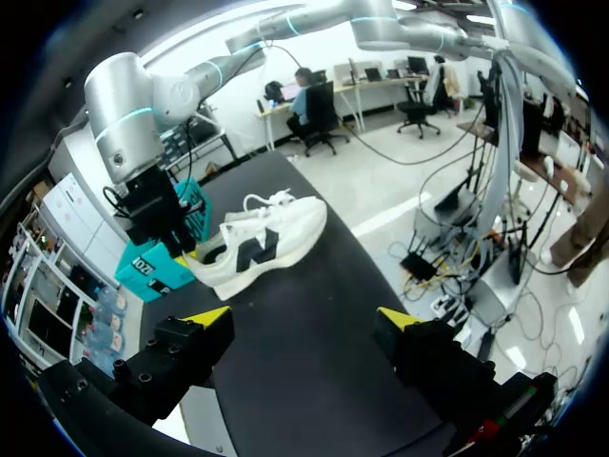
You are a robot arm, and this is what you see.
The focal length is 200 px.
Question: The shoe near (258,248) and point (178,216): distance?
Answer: 0.5 ft

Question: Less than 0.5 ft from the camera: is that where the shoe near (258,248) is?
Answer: No

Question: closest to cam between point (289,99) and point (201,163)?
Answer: Point (289,99)

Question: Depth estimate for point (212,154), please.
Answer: 9.5 ft

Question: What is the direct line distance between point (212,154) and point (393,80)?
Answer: 10.9 ft

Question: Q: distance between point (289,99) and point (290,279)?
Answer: 9.6 ft

